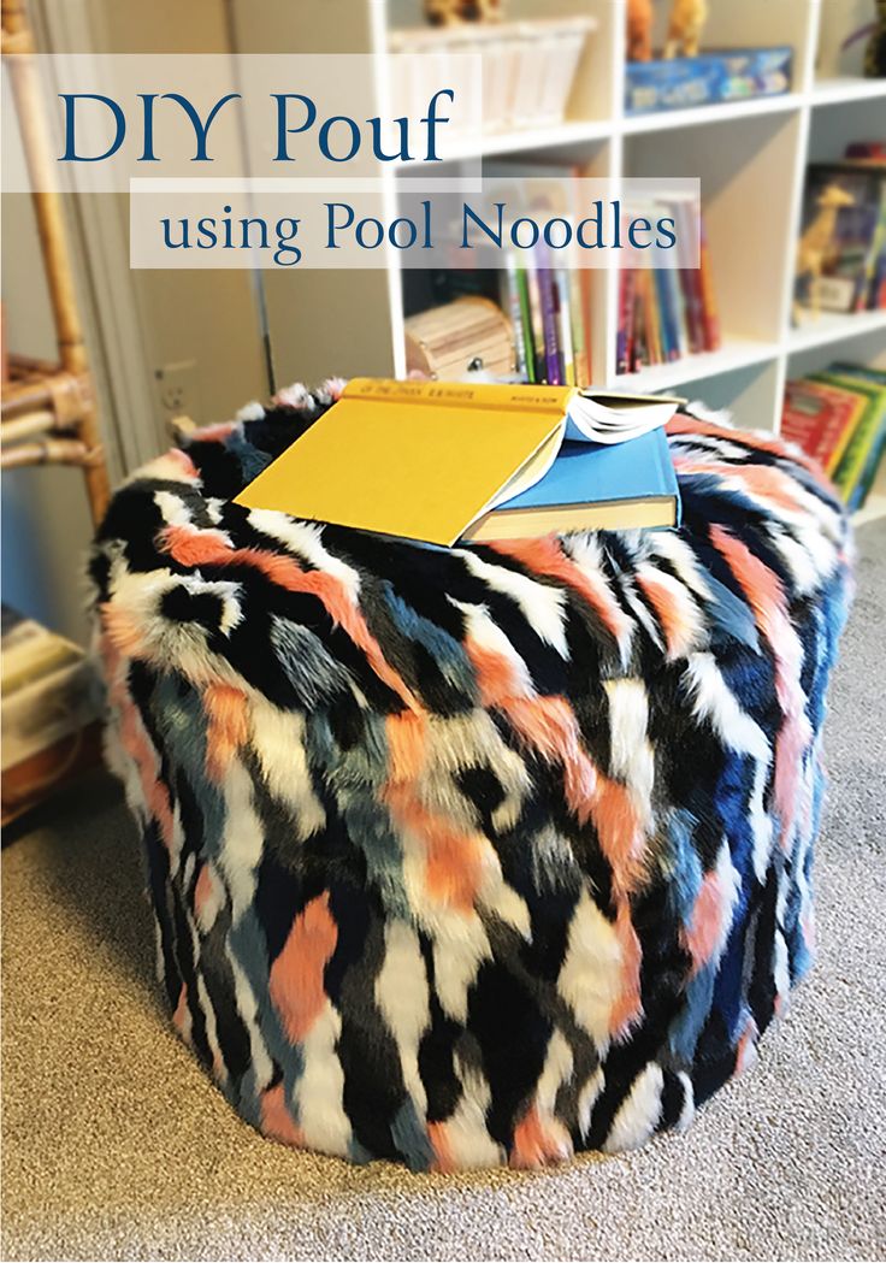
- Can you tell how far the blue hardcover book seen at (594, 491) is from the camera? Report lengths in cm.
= 113.5
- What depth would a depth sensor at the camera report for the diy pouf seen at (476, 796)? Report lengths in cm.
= 105.6
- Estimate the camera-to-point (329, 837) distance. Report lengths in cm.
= 108.3
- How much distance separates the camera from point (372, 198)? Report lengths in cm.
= 146.2
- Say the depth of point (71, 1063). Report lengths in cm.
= 127.1
